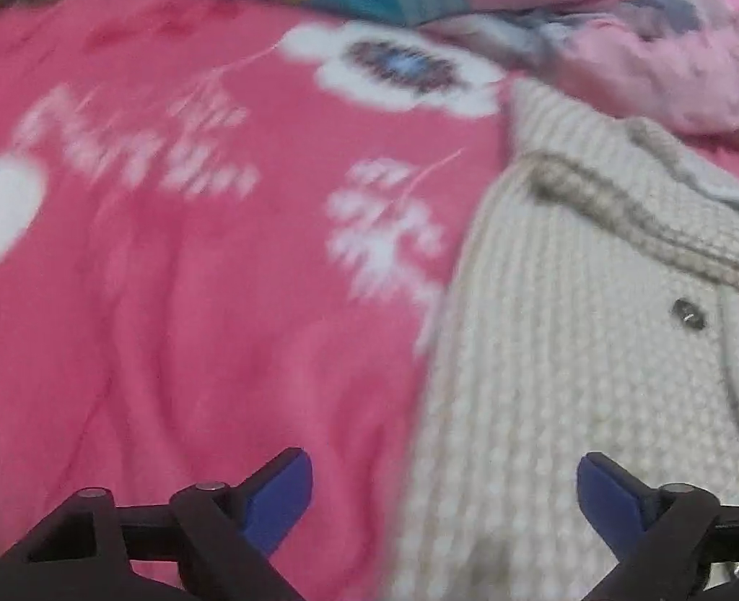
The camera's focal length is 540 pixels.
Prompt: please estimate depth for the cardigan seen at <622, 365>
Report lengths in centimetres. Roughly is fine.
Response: 25 cm

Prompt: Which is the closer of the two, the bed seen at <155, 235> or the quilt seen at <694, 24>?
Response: the bed

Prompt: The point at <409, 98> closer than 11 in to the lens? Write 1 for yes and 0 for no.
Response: 0

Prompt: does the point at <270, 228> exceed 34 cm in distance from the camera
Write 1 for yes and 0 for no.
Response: 0

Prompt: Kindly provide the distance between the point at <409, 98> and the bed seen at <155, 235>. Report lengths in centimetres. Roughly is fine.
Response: 28 cm

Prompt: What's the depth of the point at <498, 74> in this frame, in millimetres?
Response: 552 mm

